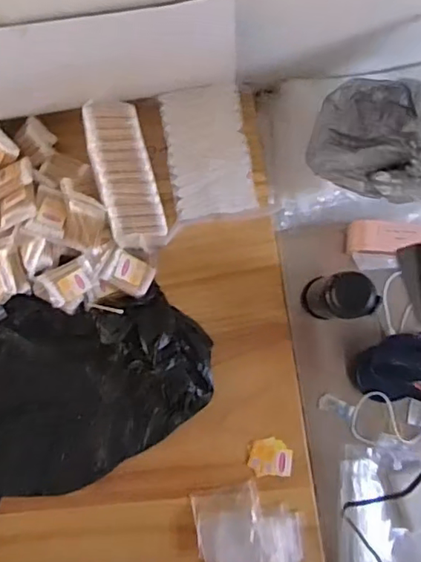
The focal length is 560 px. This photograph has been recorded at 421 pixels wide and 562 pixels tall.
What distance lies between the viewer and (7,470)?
0.889 metres

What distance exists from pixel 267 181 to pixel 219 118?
0.483ft

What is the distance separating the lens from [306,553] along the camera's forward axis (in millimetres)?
853

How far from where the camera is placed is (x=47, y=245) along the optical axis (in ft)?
2.788

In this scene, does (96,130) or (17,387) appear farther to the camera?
(17,387)

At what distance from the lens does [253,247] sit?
0.895 meters

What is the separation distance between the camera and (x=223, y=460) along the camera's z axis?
879mm

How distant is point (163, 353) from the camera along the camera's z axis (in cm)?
80.6

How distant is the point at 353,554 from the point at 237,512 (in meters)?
0.194

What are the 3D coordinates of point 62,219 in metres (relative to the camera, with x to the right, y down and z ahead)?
(-0.224, -0.093, 0.837)

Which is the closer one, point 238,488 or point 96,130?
point 96,130

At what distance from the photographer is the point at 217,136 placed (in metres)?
0.806

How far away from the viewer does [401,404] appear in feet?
3.000

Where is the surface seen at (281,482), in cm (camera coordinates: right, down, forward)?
(10.6, 30.1, 86.3)

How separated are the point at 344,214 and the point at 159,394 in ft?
1.338

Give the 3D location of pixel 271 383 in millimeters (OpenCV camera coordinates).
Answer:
(93, 157, 877)

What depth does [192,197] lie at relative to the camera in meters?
0.815

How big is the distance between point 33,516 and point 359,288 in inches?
23.86

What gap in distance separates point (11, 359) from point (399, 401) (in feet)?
2.038

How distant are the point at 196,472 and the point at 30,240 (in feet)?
1.433
